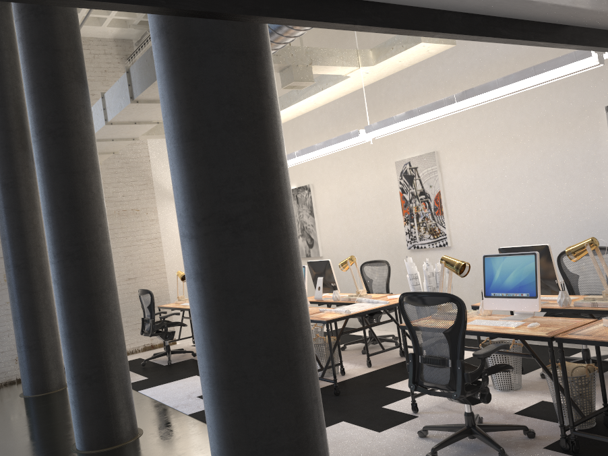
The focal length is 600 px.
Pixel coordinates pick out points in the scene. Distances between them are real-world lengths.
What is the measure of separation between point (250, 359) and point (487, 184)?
16.5 feet

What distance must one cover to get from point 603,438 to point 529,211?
3.30 metres

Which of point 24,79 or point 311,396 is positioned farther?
point 24,79

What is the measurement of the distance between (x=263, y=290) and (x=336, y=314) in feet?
11.4

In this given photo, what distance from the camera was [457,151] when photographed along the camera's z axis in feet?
23.3

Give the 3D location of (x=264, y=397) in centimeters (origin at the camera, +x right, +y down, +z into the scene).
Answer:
(-16, 70, 246)

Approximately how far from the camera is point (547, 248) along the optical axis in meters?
4.67

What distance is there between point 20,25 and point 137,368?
4977 mm

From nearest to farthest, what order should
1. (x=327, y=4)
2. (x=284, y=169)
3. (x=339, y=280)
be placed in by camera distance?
(x=327, y=4)
(x=284, y=169)
(x=339, y=280)

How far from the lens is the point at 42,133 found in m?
5.06

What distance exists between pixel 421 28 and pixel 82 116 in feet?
12.8

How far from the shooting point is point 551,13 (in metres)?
2.34

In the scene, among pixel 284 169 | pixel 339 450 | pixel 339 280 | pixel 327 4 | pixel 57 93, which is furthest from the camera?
pixel 339 280

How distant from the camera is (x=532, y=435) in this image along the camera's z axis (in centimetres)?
395

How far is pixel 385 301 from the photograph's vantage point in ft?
20.1

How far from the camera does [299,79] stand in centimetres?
549

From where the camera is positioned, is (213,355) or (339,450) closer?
(213,355)

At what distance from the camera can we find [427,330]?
3927 mm

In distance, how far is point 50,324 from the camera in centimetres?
778

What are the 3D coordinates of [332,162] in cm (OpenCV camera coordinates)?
(44, -100, 917)

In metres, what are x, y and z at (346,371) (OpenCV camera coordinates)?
(0.46, 1.57, 6.51)

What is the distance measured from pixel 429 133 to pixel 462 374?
434 cm

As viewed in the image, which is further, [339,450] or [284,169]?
[339,450]
